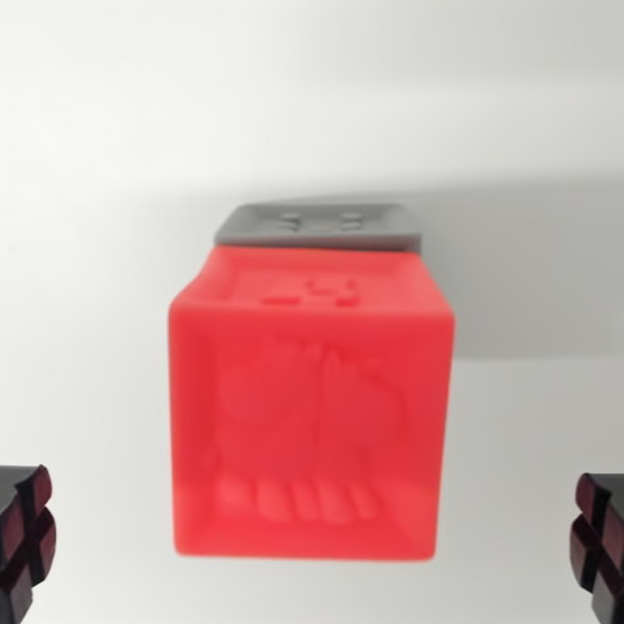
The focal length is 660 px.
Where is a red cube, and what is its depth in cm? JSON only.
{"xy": [311, 354], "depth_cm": 12.3}
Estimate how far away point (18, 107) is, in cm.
20.9
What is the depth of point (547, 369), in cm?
23.3
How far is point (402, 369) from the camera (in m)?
0.124
